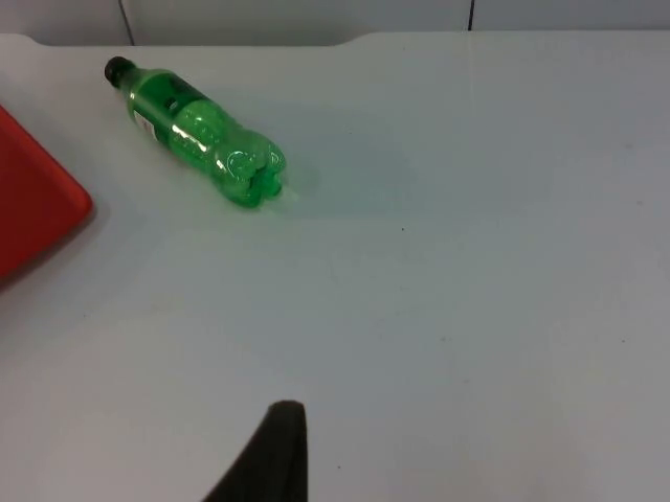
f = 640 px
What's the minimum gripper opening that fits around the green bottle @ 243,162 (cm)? 5.7 cm
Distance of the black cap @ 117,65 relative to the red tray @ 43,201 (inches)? 6.4 in
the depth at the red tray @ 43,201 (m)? 0.569 m
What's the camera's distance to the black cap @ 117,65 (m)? 0.635 m
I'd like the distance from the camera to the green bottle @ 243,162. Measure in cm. 52.2 cm
